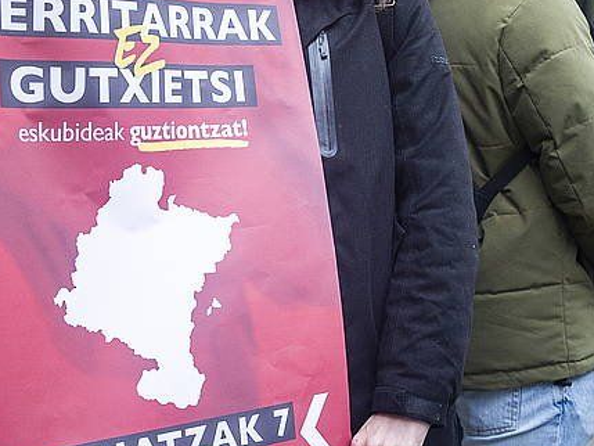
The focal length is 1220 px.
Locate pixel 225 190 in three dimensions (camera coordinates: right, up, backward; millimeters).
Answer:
(-107, 50, -1825)

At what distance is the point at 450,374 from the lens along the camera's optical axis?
2009mm

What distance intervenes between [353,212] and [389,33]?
336 millimetres

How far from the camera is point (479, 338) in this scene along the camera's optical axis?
2.45 meters

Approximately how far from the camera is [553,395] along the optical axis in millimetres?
2473

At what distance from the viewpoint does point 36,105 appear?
1.67m

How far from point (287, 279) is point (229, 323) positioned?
0.12 meters

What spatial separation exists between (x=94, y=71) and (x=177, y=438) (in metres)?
0.53

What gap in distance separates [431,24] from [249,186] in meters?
0.52

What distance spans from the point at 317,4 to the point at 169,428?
764 millimetres

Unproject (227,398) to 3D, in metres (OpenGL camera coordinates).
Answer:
(-0.10, -0.25, -1.78)

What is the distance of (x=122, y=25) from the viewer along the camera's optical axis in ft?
5.84

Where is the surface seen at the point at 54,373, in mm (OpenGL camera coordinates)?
(-317, -195, -1634)

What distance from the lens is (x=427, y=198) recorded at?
2.04 meters

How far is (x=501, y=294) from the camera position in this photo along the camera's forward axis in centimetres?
247

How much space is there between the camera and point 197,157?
181 centimetres

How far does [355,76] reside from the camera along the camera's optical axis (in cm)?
204

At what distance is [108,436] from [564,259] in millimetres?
1175
